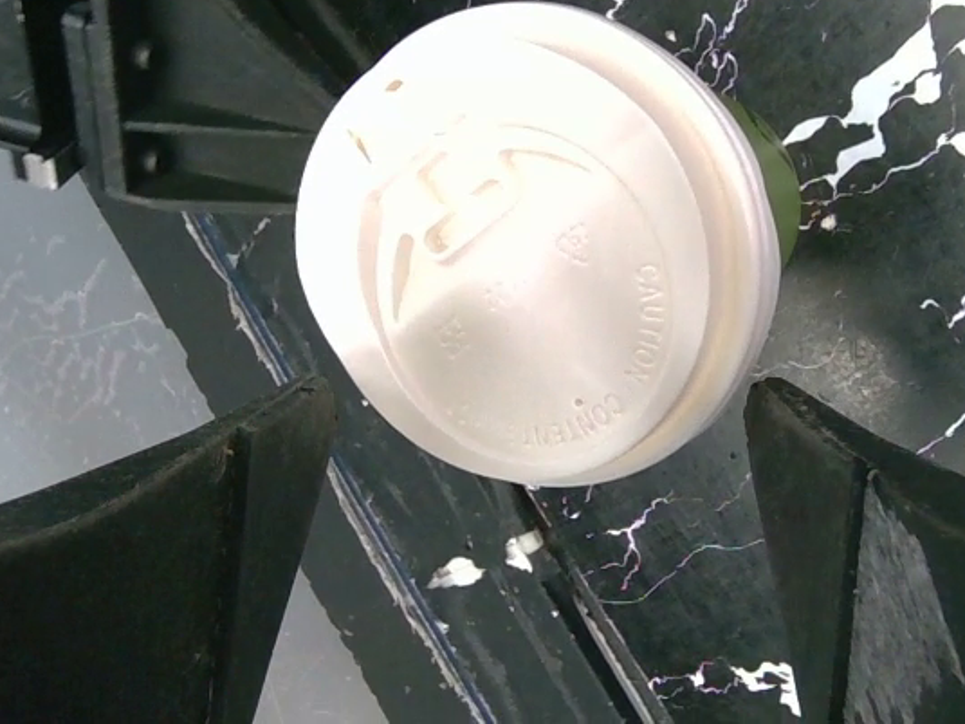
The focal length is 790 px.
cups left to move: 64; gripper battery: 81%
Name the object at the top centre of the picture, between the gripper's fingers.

a cup with a white lid

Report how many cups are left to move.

64 cups

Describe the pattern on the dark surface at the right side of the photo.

white marble-like veins on black

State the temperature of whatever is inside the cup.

I can't tell the temperature of the contents from a photo.

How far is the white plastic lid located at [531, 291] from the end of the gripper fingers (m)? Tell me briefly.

0.025 meters in a straight line.

